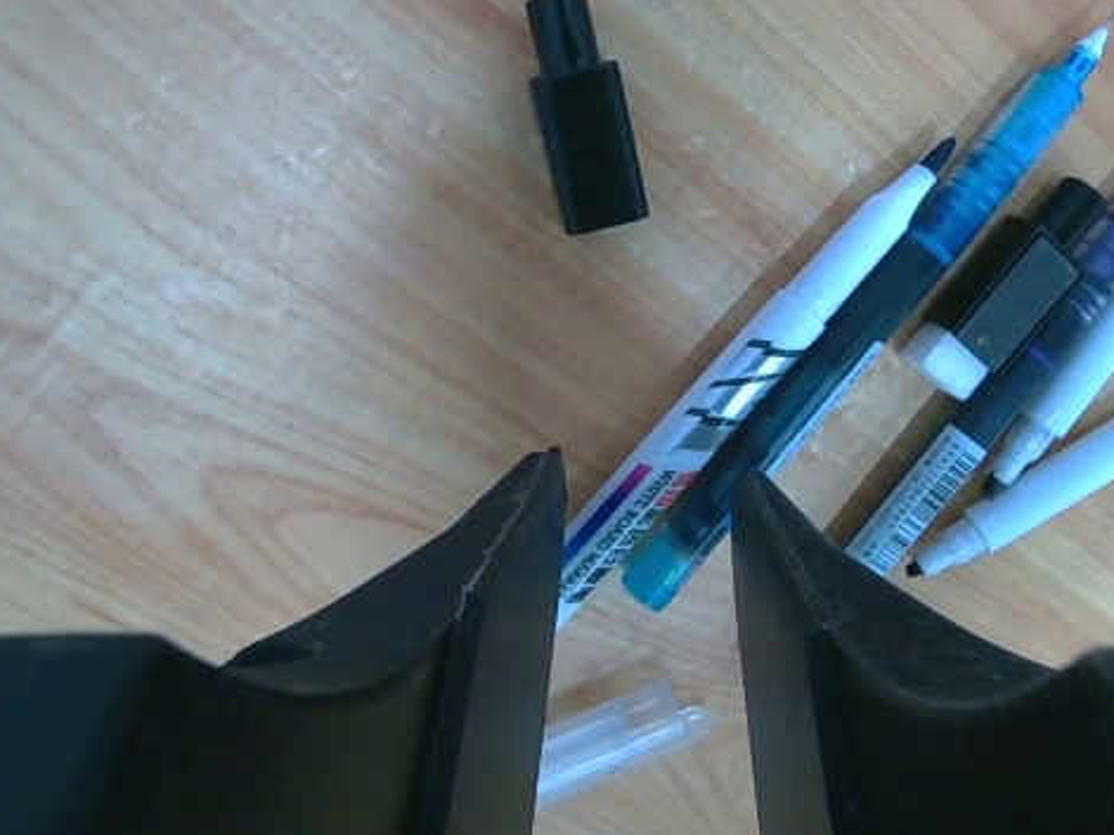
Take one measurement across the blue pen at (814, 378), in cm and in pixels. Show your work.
Physical size ~ 12.2 cm
Edges: (633, 596), (1109, 28)
Size in pixels = sqrt((1109 - 633)**2 + (596 - 28)**2) = 741 px
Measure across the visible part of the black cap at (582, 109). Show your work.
Physical size ~ 1.3 cm
Edges: (537, 120), (625, 100)
Size in pixels = sqrt((625 - 537)**2 + (120 - 100)**2) = 90 px
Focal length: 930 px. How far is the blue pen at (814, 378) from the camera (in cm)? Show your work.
Depth = focal length * physical size / size in pixels = 930 * 12.2 / 741 = 15.3 cm
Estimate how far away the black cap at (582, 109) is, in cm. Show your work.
Depth = focal length * physical size / size in pixels = 930 * 1.3 / 90 = 13.4 cm
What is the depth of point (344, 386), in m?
0.147
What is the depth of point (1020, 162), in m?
0.149
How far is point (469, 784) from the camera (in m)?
0.076
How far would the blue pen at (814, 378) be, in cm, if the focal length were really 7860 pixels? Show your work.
Depth = focal length * physical size / size in pixels = 7860 * 12.2 / 741 = 129.4 cm
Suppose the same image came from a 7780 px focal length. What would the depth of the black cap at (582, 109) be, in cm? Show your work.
Depth = focal length * physical size / size in pixels = 7780 * 1.3 / 90 = 112.4 cm
